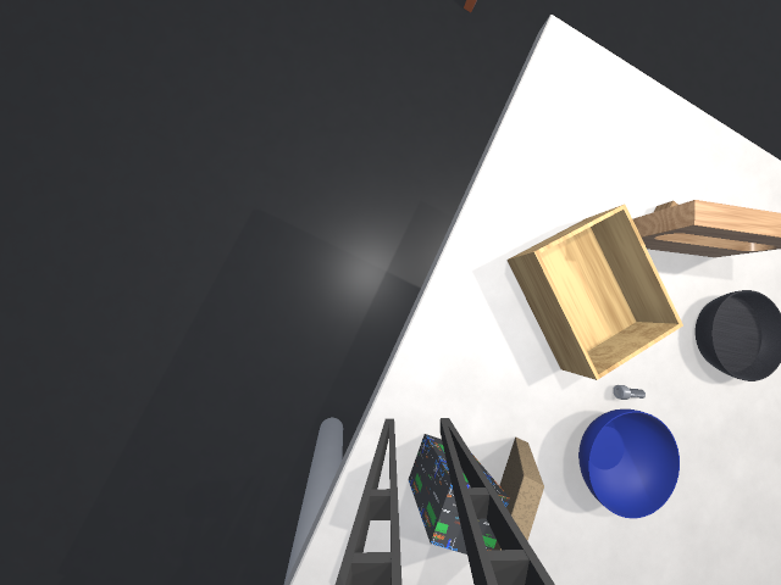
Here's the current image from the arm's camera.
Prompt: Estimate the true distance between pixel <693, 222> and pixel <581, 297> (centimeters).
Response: about 13 centimetres

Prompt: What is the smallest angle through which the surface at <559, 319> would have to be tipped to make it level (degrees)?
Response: about 89 degrees

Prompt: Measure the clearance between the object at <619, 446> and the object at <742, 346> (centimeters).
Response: about 13 centimetres

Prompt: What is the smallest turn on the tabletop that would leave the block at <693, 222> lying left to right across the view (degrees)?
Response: about 5 degrees

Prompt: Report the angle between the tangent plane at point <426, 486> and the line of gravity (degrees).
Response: about 0 degrees

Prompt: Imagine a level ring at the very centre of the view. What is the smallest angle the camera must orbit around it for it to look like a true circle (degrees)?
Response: about 9 degrees

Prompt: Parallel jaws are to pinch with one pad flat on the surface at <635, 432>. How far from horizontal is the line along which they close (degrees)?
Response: about 56 degrees

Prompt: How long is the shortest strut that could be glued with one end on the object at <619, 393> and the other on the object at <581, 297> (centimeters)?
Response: about 5 centimetres

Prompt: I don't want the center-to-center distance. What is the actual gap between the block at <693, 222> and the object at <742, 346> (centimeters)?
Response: about 5 centimetres

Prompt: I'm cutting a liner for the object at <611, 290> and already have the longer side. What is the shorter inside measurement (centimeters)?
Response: about 12 centimetres

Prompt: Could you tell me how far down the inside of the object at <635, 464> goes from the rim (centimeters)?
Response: about 4 centimetres

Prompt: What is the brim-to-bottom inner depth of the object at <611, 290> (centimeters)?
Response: about 5 centimetres

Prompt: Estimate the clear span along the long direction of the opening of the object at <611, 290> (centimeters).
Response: about 15 centimetres

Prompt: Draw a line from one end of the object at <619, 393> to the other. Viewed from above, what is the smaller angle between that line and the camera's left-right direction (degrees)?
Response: about 6 degrees

